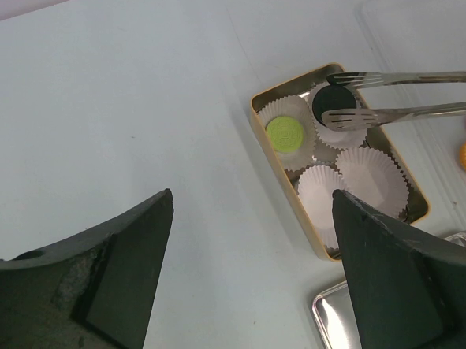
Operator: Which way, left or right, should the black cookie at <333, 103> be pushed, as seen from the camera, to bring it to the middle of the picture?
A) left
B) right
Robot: A
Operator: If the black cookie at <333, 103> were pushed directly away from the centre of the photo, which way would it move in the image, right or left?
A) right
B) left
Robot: A
